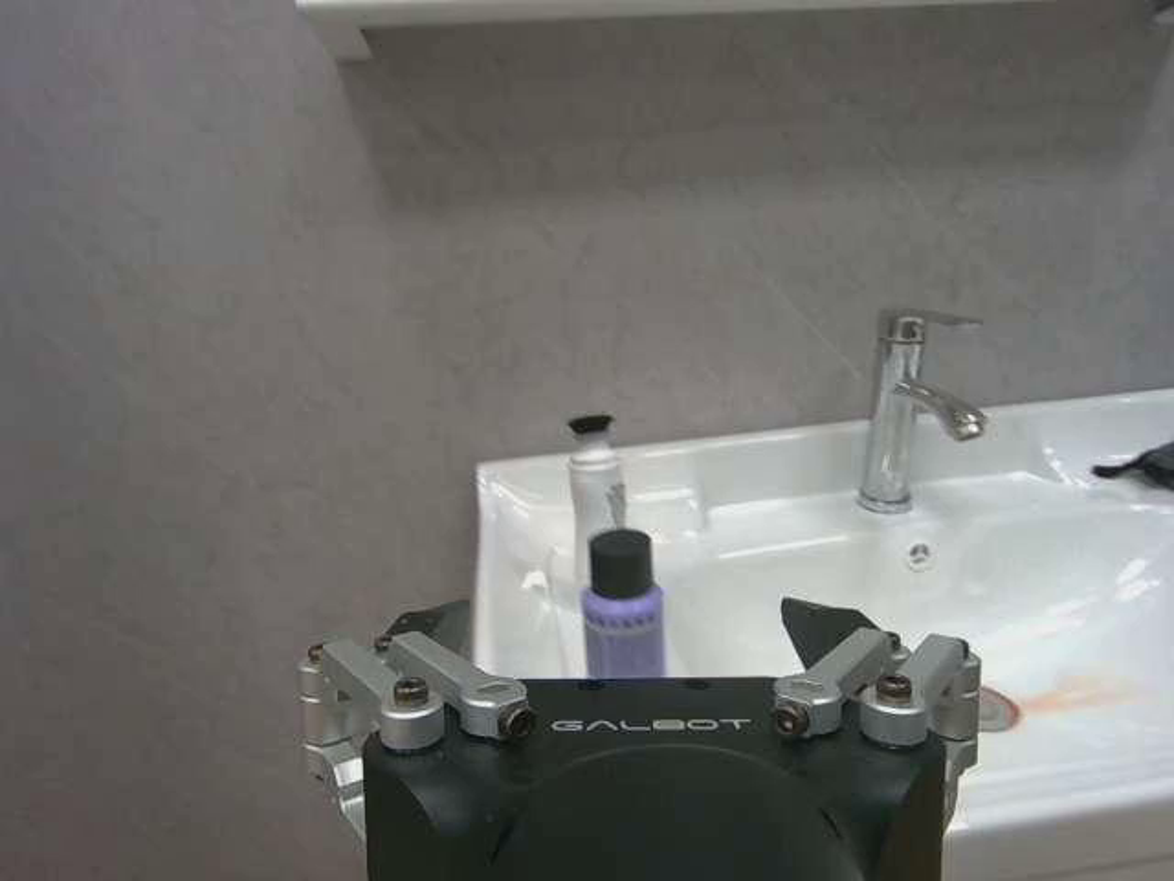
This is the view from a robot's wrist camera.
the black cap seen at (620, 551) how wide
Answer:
about 3.1 cm
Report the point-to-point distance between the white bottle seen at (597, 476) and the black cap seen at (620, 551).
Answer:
about 15.0 cm
